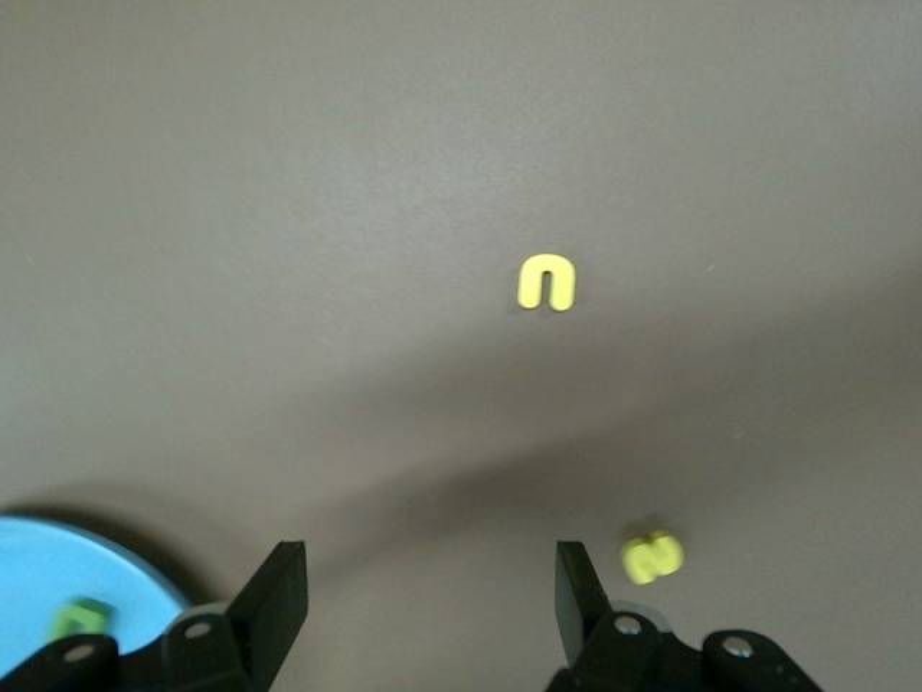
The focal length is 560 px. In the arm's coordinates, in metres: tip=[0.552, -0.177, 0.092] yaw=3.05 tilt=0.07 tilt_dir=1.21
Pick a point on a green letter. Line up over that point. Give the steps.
Green letter: pixel (81, 619)
Going straight down, the gripper lands at: (447, 452)
Gap right in the image ≈ -0.177 m
Gap up in the image ≈ -0.077 m
Image right, in the arm's axes = (cos(yaw), sin(yaw)) = (cos(3.05), sin(3.05)) = (-0.996, 0.091)
Image up, in the arm's axes = (-sin(yaw), cos(yaw)) = (-0.091, -0.996)
Move = gap right * image right + gap up * image up = -0.177 * (-0.996, 0.091) + (-0.077) * (-0.091, -0.996) = (0.183, 0.061) m
New position = tip + move = (0.552, -0.177) + (0.183, 0.061) = (0.735, -0.116) m
Distance to move = sqrt(0.183^2 + 0.061^2) = 0.193 m
Already lined up (within 0.02 m)? 0.193 >= 0.02, so no
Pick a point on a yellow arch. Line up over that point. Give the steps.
Yellow arch: pixel (546, 264)
Going straight down, the gripper lands at: (447, 452)
Gap right in the image ≈ 0.045 m
Gap up in the image ≈ 0.087 m
Image right, in the arm's axes = (cos(yaw), sin(yaw)) = (cos(3.05), sin(3.05)) = (-0.996, 0.091)
Image up, in the arm's axes = (-sin(yaw), cos(yaw)) = (-0.091, -0.996)
Move = gap right * image right + gap up * image up = 0.045 * (-0.996, 0.091) + 0.087 * (-0.091, -0.996) = (-0.053, -0.083) m
New position = tip + move = (0.552, -0.177) + (-0.053, -0.083) = (0.499, -0.260) m
Distance to move = sqrt((-0.053)^2 + (-0.083)^2) = 0.098 m
Already lined up (within 0.02 m)? 0.098 >= 0.02, so no
